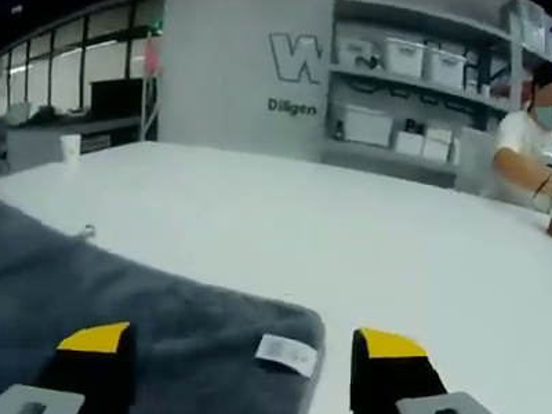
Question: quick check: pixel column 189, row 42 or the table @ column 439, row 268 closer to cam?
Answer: I'd say the table @ column 439, row 268.

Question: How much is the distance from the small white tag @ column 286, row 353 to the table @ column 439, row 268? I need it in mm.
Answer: I'd say 311 mm.

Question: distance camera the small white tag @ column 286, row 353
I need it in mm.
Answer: About 235 mm from the camera.

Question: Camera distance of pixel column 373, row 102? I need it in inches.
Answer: Pixel column 373, row 102 sits about 94.6 in away.

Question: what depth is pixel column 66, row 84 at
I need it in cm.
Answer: About 354.2 cm.

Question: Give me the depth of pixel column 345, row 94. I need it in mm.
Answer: Depth: 2433 mm.

